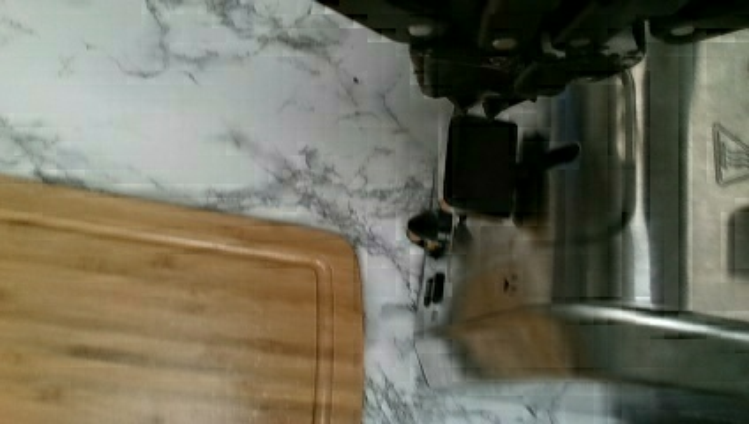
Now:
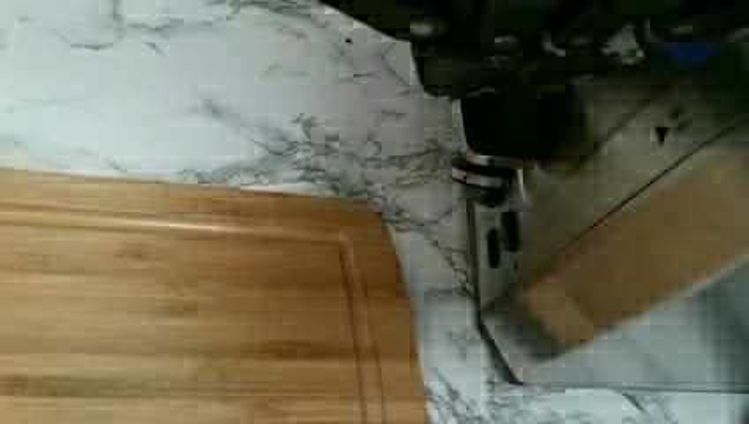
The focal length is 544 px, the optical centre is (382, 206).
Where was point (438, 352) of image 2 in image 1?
[384, 352]
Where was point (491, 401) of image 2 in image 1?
[416, 394]
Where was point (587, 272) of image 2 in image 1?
[465, 343]
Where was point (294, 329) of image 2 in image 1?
[274, 331]
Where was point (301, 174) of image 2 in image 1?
[299, 199]
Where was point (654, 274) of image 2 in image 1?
[494, 362]
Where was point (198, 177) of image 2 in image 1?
[218, 197]
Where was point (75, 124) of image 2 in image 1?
[127, 145]
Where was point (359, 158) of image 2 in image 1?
[348, 188]
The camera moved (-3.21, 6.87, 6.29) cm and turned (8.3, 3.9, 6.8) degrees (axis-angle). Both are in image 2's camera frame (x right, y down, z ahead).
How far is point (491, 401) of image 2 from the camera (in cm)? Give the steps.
In image 1: (416, 394)
Lens distortion: small
Without the rotation = (416, 394) rotated by (-8.3, -3.9, -6.8) degrees = (408, 483)
Shift in x = 408 - 491 = -83 px
Pixels from centre = 408 - 382 = 26 px
Depth = (focal length * move right - pixels from centre * move ahead) / shift = (544 * (-3.21) - 26 * 6.29) / (-83) = (-1746.24 - 163.54) / (-83) = -1909.78 / (-83) = 23.0 cm
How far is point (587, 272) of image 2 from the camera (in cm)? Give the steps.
In image 1: (465, 343)
Lens distortion: small
Without the rotation = (465, 343) rotated by (-8.3, -3.9, -6.8) degrees = (451, 419)
Shift in y = 419 - 272 = 147 px
Pixels from centre = 419 - 206 = 213 px
Depth = (focal length * move down - pixels from centre * move ahead) / shift = (544 * 6.87 - 213 * 6.29) / 147 = (3737.28 - 1339.77) / 147 = 2397.51 / 147 = 16.3 cm
